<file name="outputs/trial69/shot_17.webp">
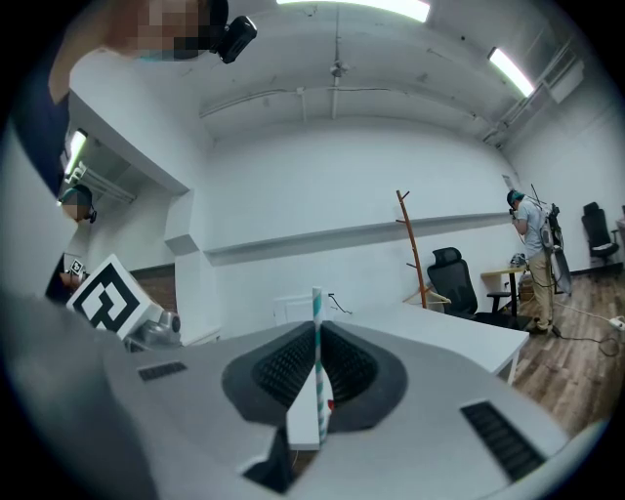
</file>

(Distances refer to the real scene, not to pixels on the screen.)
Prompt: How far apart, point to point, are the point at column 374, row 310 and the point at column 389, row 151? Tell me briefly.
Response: Approximately 1.74 meters.

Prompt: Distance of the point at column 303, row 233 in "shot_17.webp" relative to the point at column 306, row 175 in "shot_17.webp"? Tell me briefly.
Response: That's roughly 0.62 meters.

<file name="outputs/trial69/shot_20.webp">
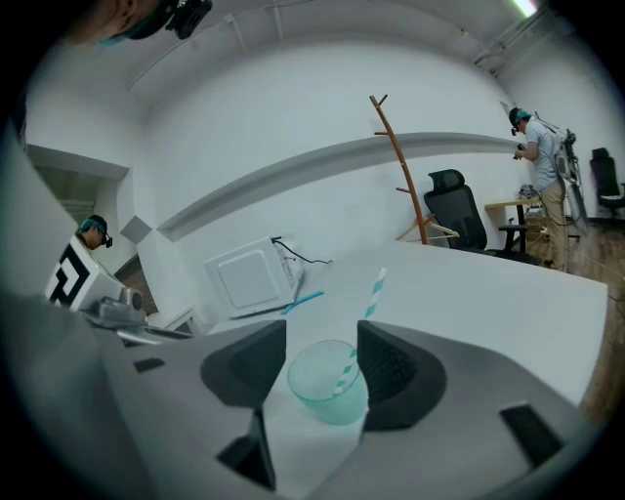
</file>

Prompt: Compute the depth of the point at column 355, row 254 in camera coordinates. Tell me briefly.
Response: 0.96 meters.

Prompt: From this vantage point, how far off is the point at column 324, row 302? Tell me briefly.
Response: It's about 0.48 meters away.

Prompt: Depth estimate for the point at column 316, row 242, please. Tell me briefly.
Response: About 1.08 meters from the camera.

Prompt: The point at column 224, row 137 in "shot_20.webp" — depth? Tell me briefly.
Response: That's 0.83 meters.

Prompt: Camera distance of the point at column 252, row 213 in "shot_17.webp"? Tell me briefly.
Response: Its depth is about 1.32 meters.

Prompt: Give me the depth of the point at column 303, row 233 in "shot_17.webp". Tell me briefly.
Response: Its depth is about 1.28 meters.

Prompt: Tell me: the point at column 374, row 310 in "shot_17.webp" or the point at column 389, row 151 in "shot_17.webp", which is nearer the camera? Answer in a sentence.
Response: It looks like the point at column 374, row 310 in "shot_17.webp" is nearer.

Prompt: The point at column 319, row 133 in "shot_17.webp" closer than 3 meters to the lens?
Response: Yep.

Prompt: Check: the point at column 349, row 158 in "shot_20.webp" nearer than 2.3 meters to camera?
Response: Yep.

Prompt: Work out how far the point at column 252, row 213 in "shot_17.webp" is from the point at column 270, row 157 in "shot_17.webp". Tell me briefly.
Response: Around 0.70 meters, point to point.

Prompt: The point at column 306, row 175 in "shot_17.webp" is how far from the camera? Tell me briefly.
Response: The depth is 1.40 meters.

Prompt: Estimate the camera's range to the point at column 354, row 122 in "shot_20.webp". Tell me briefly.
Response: It's about 0.83 meters away.

